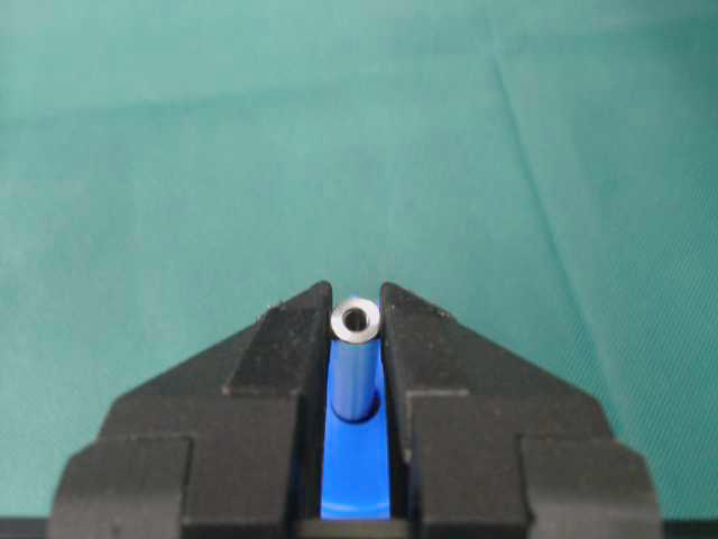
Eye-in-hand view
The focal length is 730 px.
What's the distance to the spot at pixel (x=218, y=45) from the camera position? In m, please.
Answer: 0.330 m.
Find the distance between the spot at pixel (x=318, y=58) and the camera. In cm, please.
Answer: 32.4 cm.
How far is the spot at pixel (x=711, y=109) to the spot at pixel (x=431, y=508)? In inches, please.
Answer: 11.0 in.
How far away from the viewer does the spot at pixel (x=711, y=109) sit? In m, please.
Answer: 0.302 m.
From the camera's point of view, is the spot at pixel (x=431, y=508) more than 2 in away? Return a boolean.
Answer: True
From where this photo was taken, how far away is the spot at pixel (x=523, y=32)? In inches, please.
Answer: 12.8 in.
